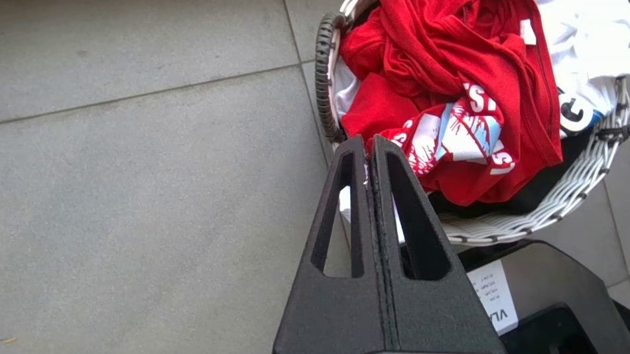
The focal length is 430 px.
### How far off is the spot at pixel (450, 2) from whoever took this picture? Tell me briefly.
Approximately 45.5 cm.

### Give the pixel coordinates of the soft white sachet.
I can't see the soft white sachet here.

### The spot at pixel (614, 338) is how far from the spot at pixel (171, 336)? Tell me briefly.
Around 66.0 cm, point to point.

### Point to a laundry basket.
(527, 225)

